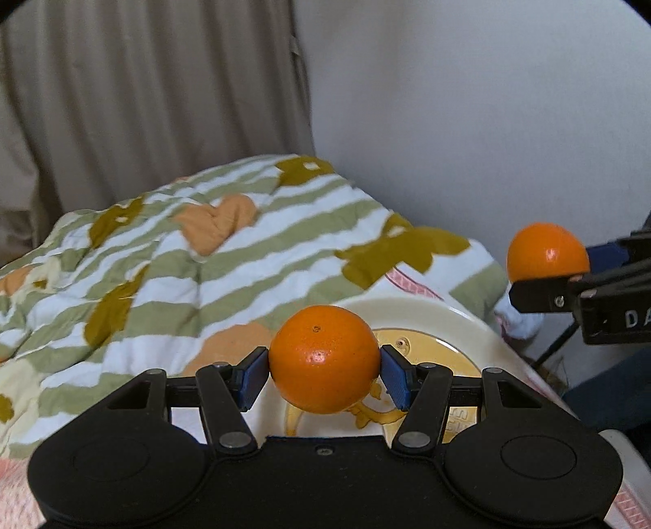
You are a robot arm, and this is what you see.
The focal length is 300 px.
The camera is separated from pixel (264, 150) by 126.0 centimetres.
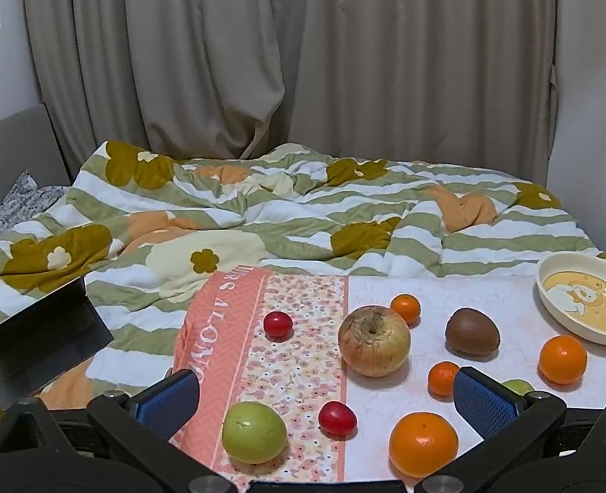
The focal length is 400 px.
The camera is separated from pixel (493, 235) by 99.6 centimetres.
